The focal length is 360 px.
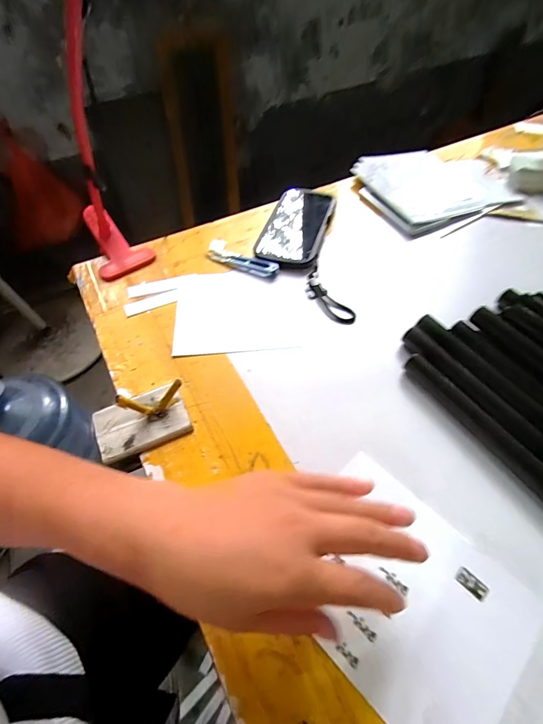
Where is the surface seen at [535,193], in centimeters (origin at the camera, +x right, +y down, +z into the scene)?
(39.3, -25.1, 53.8)

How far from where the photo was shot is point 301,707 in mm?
223

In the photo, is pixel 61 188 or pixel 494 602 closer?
pixel 494 602

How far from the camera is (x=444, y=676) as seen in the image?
0.231 m

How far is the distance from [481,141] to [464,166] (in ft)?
0.357

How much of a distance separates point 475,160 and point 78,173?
1155mm

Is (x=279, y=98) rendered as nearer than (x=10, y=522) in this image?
No

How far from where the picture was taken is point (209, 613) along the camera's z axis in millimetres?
186

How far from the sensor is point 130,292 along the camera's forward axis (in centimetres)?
43.8

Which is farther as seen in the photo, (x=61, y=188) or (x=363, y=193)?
(x=61, y=188)

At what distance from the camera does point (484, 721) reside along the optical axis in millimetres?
216

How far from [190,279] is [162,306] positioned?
54 millimetres

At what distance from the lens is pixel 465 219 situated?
51.2cm

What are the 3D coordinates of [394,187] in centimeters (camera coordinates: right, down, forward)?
(18.4, -26.0, 53.8)

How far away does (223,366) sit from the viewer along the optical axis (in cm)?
37.5

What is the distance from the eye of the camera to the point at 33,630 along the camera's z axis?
339 millimetres

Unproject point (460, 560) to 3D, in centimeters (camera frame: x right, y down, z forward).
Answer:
(14.1, 14.8, 26.9)

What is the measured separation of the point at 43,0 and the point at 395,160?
1037 millimetres

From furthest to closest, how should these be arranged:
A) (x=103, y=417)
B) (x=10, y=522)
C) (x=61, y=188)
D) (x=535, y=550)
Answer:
(x=61, y=188) → (x=103, y=417) → (x=535, y=550) → (x=10, y=522)

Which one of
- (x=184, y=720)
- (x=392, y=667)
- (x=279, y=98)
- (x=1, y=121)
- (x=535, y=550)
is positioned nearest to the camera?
(x=392, y=667)

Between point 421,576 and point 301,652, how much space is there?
0.099m

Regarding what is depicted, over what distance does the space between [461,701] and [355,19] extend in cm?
173.3

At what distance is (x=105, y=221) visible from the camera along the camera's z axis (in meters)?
0.459
